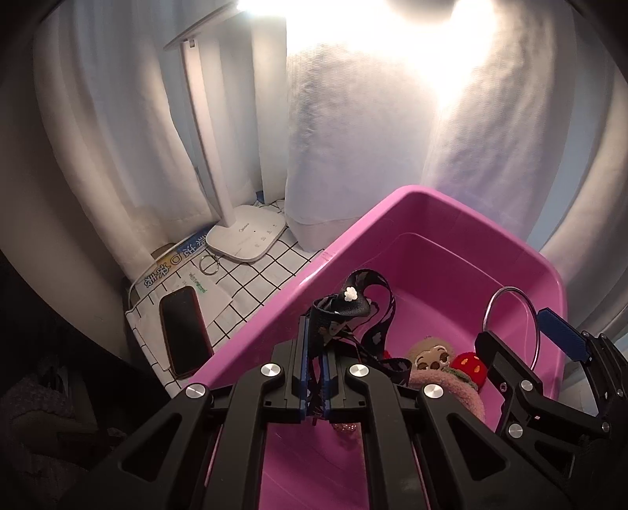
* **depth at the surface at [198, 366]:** 30.3 cm
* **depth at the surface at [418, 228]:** 29.2 cm
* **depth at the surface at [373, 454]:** 4.6 cm
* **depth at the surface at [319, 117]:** 25.4 cm
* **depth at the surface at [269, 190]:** 49.8 cm
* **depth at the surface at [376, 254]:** 26.5 cm
